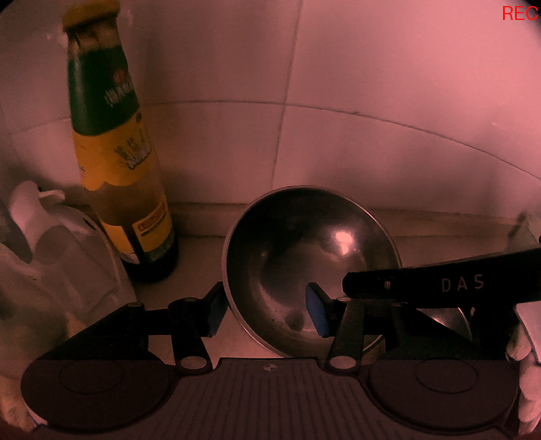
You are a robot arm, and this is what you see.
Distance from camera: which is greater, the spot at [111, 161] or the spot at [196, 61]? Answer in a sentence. The spot at [196, 61] is the more distant one.
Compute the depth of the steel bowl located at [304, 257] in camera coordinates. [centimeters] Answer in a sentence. It's roughly 17.5 cm from the lens.
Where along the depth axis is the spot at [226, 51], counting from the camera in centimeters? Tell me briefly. 16.0 cm or so.
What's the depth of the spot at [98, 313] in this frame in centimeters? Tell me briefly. Close to 16.0 cm.
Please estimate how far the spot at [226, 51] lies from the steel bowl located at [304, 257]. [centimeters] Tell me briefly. About 17.0 cm apart.
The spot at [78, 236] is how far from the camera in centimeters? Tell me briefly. 20.7 cm from the camera.
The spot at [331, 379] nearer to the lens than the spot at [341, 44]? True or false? true
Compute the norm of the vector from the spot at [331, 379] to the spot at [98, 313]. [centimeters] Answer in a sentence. The distance is about 18.8 cm.
